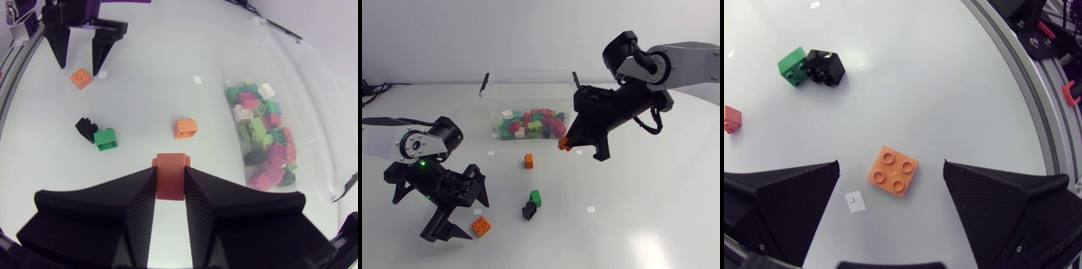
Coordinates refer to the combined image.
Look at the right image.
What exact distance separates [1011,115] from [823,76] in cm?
20.2

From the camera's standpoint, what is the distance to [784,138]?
0.146 m

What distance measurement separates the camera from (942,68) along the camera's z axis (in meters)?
0.168

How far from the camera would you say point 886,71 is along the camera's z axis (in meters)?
0.164

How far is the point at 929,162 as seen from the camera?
151 millimetres

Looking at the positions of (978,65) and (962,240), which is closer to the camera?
(962,240)

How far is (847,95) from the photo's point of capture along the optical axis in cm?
15.7

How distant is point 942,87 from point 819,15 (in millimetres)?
200

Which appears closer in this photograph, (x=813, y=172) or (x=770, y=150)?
(x=813, y=172)

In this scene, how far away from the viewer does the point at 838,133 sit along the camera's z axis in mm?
151

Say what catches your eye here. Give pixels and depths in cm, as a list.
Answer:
- flat orange brick (893,172): 12.9 cm

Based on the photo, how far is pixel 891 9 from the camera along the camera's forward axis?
0.596ft

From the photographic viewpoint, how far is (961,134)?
156 mm

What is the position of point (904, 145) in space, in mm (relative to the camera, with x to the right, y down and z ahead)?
(2, 10, 152)

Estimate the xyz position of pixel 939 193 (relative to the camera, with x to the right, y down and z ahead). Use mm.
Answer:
(34, 54, 146)

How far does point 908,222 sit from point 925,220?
0.052 feet

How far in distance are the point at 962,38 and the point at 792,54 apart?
19.8 cm

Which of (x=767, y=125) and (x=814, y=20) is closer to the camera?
(x=767, y=125)
